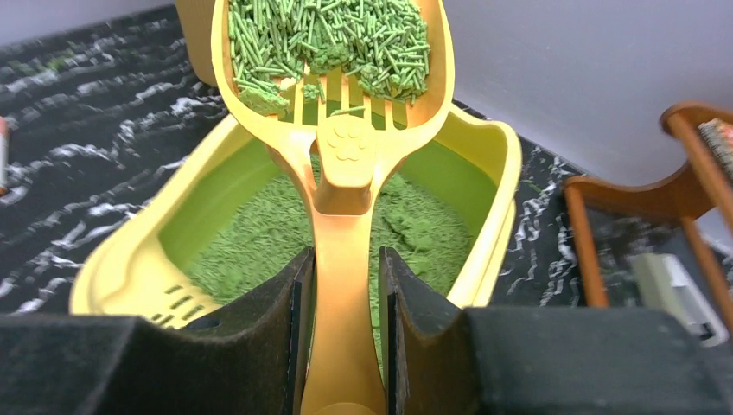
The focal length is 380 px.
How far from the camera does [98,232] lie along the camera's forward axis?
0.38 metres

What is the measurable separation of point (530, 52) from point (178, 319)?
0.58 metres

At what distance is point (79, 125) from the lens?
46.4 cm

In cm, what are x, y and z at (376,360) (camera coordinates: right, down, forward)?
(0.3, 4.7, 11.6)

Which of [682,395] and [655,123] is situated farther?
[655,123]

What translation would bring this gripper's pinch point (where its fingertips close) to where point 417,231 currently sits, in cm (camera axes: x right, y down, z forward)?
(6.4, 0.5, 27.0)

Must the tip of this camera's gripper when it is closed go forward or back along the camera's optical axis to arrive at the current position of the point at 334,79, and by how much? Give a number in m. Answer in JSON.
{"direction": "forward", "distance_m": 0.022}

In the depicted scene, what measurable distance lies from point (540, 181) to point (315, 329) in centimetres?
51.8

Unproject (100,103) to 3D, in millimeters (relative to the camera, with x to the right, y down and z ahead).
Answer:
(-355, -144, 494)

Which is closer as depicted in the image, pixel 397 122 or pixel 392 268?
pixel 392 268

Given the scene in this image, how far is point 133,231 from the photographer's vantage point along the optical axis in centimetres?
27.4

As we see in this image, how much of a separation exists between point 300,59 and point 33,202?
39.2 cm

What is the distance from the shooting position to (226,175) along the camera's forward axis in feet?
1.24

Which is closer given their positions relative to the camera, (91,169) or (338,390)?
(338,390)

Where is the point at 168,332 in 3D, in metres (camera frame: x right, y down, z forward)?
(-0.022, 0.013, 0.041)

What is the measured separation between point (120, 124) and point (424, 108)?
0.46 m

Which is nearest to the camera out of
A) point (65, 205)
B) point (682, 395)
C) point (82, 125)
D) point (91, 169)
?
point (682, 395)

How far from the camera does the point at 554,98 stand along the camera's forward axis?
0.58m

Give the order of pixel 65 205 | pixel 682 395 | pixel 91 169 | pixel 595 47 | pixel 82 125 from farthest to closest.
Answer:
pixel 595 47 → pixel 82 125 → pixel 91 169 → pixel 65 205 → pixel 682 395

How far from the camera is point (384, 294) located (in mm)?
118

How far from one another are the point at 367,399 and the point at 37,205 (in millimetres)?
445

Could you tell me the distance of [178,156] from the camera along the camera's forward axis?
46.0 cm

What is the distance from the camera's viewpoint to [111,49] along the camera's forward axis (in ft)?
1.86

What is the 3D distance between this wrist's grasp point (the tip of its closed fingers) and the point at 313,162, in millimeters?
41

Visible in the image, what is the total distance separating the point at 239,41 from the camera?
0.16 metres

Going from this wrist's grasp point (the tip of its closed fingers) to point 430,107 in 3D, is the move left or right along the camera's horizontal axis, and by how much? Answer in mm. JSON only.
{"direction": "right", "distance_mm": 36}

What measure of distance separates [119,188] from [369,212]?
39.9cm
